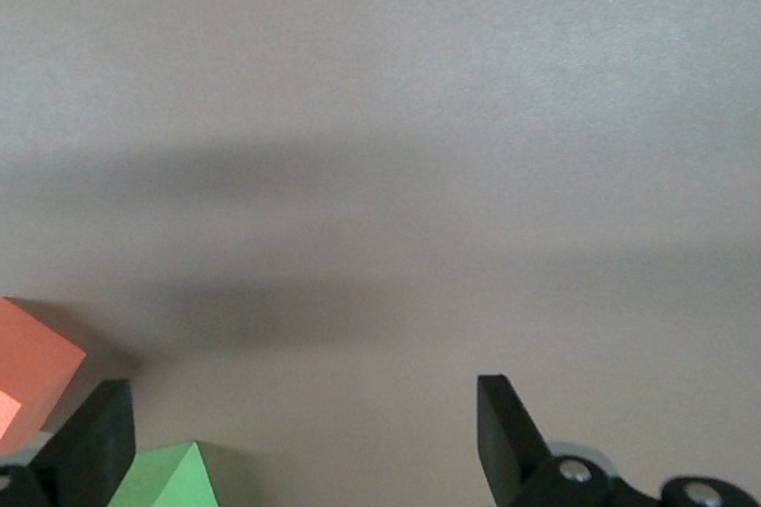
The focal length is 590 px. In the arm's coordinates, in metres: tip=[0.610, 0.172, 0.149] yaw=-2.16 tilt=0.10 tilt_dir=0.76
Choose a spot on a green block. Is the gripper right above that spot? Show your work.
Green block: pixel (164, 495)
Spot straight below the gripper: (351, 255)
Error right in the image: about -0.092 m
Error up in the image: about -0.113 m
Image right, in the arm's axes = (cos(yaw), sin(yaw)) = (cos(-2.16), sin(-2.16)) = (-0.556, -0.831)
Image up, in the arm's axes = (-sin(yaw), cos(yaw)) = (0.831, -0.556)
Move = error right * image right + error up * image up = -0.092 * (-0.556, -0.831) + (-0.113) * (0.831, -0.556) = (-0.043, 0.139) m
Target = tip + move = (0.610, 0.172) + (-0.043, 0.139) = (0.567, 0.311) m
Length of the move = sqrt((-0.043)^2 + 0.139^2) = 0.145 m
Lined up (within 0.02 m)? 0.145 >= 0.02, so no
